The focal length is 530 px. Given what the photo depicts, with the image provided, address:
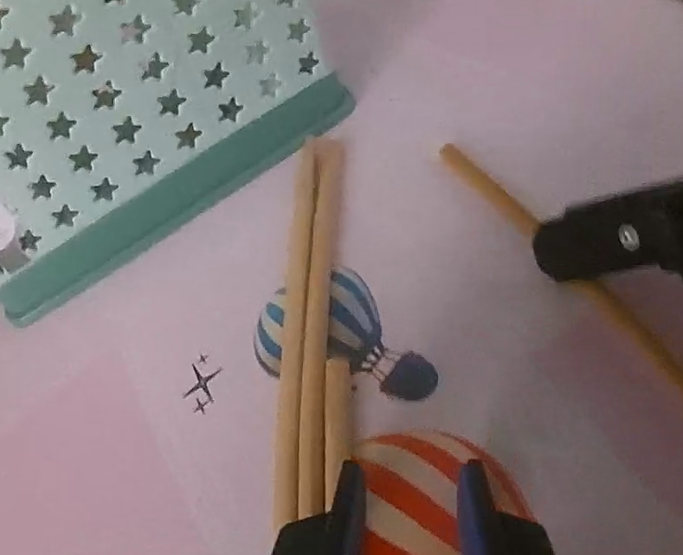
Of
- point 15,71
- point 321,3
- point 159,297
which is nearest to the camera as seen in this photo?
point 15,71

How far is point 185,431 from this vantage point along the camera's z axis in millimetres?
159

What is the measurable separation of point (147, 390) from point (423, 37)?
0.233 meters

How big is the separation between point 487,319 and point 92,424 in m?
0.140

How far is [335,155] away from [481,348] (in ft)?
0.358

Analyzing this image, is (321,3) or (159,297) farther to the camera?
(321,3)

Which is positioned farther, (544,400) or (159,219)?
(159,219)

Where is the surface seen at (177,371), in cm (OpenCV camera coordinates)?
(-5.7, 3.0, 17.4)

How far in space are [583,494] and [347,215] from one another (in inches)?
5.04

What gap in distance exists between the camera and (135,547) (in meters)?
0.139

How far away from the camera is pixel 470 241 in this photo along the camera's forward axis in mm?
180

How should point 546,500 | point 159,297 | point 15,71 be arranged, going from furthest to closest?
point 159,297, point 15,71, point 546,500

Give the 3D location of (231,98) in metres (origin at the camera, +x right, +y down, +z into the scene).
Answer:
(-0.045, -0.073, 0.205)

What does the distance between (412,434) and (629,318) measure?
0.250 ft

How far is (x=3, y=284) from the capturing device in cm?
20.2

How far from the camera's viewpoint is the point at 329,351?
0.164 metres

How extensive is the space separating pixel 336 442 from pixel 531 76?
7.71 inches

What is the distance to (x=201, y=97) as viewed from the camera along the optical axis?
19.8 cm

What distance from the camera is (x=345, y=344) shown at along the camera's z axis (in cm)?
16.4

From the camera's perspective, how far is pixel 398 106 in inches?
9.43

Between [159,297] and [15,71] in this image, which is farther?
[159,297]

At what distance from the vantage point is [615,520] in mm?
113

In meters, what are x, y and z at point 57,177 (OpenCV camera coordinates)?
(-0.111, -0.042, 0.185)
